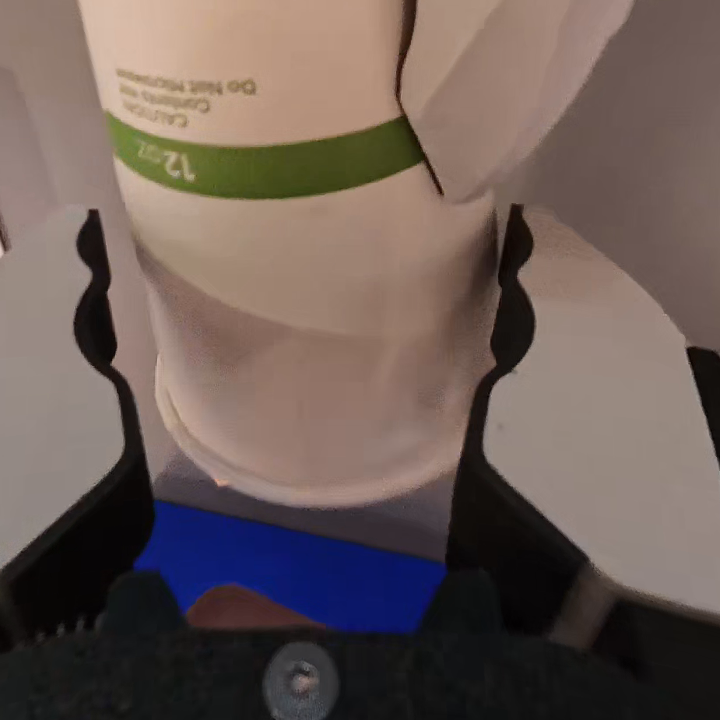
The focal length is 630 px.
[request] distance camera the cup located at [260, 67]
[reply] 7.5 cm or so.
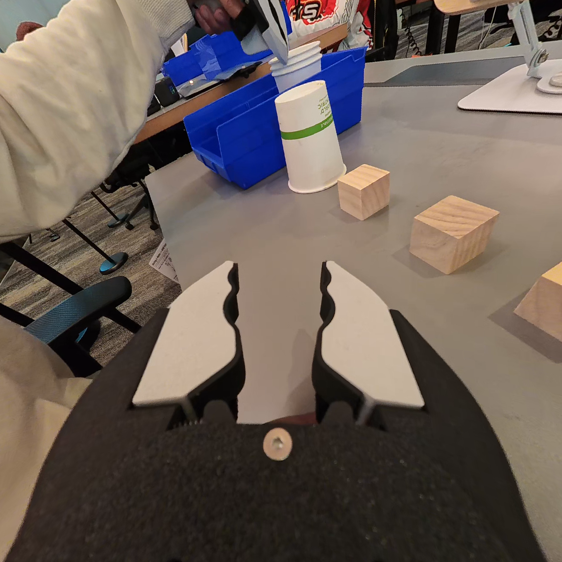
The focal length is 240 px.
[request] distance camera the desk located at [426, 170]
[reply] 29.1 cm or so.
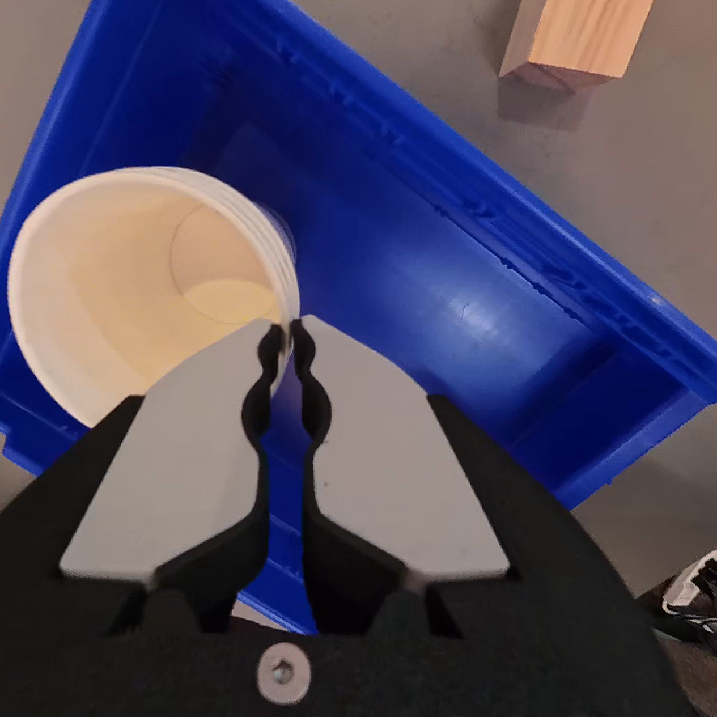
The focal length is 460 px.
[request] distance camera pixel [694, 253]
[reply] 26.6 cm or so.
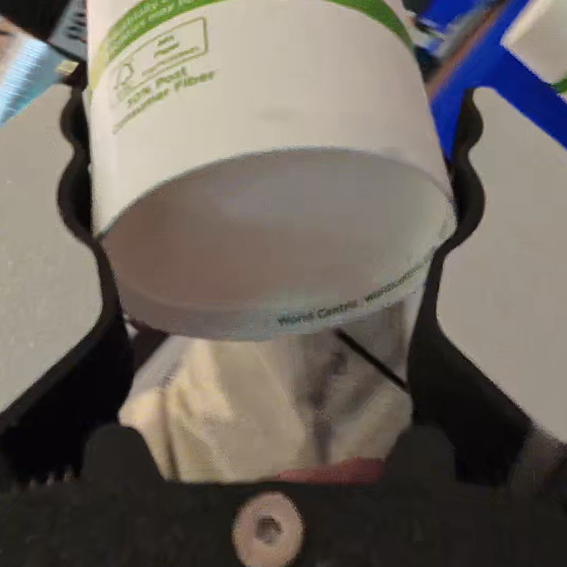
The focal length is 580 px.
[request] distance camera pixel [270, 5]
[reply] 8.7 cm or so.
